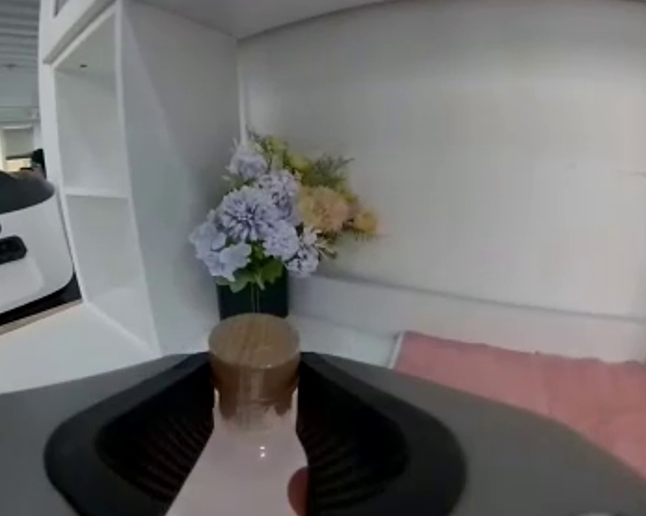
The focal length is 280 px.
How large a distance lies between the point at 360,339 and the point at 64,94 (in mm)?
673

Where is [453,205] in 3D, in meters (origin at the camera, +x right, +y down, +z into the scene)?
(0.178, -0.066, 0.371)

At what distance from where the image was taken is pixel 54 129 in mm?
326

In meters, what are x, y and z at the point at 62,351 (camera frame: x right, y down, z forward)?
(-0.404, 0.167, 0.327)

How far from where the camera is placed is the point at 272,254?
300mm

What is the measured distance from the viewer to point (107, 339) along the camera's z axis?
377 millimetres

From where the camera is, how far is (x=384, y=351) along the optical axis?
419 mm

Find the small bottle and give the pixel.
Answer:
(248, 468)

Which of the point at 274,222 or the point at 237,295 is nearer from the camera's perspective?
the point at 274,222

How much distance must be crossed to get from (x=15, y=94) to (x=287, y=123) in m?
5.67

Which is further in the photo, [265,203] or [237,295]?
[237,295]

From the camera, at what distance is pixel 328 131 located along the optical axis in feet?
1.31

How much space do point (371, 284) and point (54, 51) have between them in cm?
65.8

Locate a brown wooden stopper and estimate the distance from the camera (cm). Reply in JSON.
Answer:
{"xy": [255, 353], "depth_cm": 9.2}

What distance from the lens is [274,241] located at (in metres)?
0.29

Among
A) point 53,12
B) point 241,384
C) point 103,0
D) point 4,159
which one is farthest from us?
point 4,159

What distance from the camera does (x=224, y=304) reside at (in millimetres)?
445

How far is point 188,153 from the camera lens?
345 millimetres

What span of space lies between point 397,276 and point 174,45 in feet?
1.52
